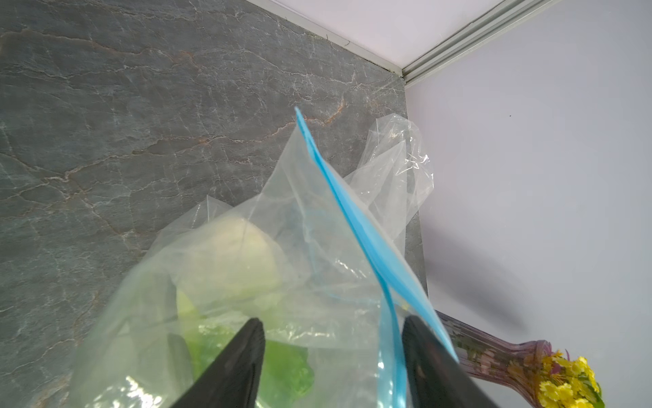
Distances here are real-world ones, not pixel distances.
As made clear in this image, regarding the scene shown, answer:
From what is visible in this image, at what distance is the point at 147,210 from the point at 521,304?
26.08 inches

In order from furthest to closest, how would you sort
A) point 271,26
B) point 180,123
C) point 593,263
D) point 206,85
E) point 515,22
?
point 515,22
point 593,263
point 271,26
point 206,85
point 180,123

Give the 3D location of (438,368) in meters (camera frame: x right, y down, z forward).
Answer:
(0.032, 0.046, 0.067)

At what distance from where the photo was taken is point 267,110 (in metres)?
0.34

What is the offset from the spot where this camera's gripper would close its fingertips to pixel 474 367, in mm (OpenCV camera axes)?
(249, 216, 295)

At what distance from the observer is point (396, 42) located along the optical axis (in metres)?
0.53

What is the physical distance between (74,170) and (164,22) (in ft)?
0.61

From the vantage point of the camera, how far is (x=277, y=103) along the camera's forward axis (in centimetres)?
35.4

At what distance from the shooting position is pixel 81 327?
8.13 inches

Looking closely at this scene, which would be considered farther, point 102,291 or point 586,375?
point 586,375

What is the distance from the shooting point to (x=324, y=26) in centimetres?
44.5

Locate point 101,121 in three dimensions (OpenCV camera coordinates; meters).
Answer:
(-0.228, -0.075, 0.228)

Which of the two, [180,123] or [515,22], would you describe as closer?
[180,123]

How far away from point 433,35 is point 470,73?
119 millimetres

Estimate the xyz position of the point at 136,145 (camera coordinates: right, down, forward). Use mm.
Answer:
(-206, -56, 244)

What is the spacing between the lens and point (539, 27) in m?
0.43

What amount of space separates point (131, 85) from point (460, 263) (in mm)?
666

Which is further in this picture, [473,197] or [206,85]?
[473,197]

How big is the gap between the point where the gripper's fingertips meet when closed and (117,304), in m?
0.24

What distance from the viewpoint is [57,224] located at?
204 millimetres

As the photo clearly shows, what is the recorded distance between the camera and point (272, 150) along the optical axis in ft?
1.12

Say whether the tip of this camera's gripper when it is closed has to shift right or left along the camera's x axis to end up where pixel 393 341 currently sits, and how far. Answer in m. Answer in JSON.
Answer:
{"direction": "right", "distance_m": 0.025}

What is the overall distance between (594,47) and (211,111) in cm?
62.3

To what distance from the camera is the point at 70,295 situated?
204 mm

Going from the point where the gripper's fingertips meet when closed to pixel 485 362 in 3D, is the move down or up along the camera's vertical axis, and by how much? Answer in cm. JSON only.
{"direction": "down", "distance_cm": 20.1}

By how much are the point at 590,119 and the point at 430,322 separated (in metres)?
0.54

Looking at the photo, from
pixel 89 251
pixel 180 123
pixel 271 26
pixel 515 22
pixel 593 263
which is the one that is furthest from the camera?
pixel 515 22
